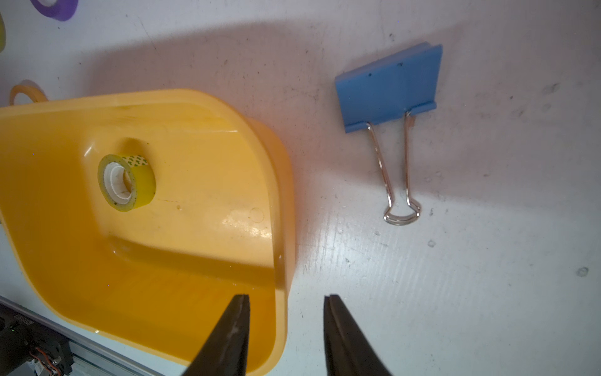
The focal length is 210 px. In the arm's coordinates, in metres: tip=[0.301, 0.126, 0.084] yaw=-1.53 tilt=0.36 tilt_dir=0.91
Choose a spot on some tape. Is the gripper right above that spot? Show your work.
Tape: pixel (117, 170)
Going straight down, the gripper lands at: (320, 234)
Error right in the image ≈ -0.187 m
Error up in the image ≈ 0.041 m
Image right, in the arm's axes = (cos(yaw), sin(yaw)) = (cos(-1.53), sin(-1.53)) = (0.041, -0.999)
Image up, in the arm's axes = (-sin(yaw), cos(yaw)) = (0.999, 0.041)
Move = error right × image right + error up × image up = -0.187 × (0.041, -0.999) + 0.041 × (0.999, 0.041) = (0.033, 0.188) m
Goal = tip + move = (0.301, 0.126) + (0.033, 0.188) = (0.334, 0.314) m
Length of the move = √(0.033² + 0.188²) = 0.191 m
Lined up (within 0.02 m)? 0.191 ≥ 0.02, so no
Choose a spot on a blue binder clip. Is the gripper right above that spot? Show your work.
Blue binder clip: pixel (389, 90)
Going straight down, the gripper lands at: (320, 234)
Error right in the image ≈ 0.037 m
Error up in the image ≈ 0.093 m
Image right, in the arm's axes = (cos(yaw), sin(yaw)) = (cos(-1.53), sin(-1.53)) = (0.041, -0.999)
Image up, in the arm's axes = (-sin(yaw), cos(yaw)) = (0.999, 0.041)
Move = error right × image right + error up × image up = 0.037 × (0.041, -0.999) + 0.093 × (0.999, 0.041) = (0.094, -0.033) m
Goal = tip + move = (0.301, 0.126) + (0.094, -0.033) = (0.395, 0.093) m
Length of the move = √(0.094² + (-0.033)²) = 0.100 m
Lined up (within 0.02 m)? 0.100 ≥ 0.02, so no
